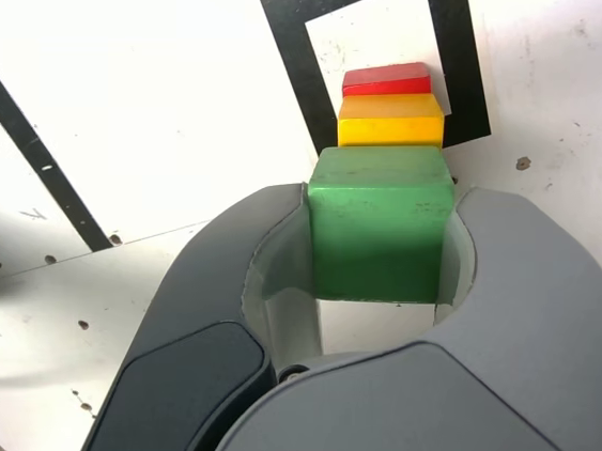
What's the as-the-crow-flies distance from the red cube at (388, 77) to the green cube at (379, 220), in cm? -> 11.0 cm
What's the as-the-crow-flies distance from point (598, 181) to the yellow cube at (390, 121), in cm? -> 16.0 cm
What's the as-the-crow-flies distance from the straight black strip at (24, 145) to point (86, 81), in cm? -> 7.0 cm
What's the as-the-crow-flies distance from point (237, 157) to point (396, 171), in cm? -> 16.0 cm
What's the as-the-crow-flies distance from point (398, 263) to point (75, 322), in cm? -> 33.9 cm
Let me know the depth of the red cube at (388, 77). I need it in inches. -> It's about 7.6 in away.
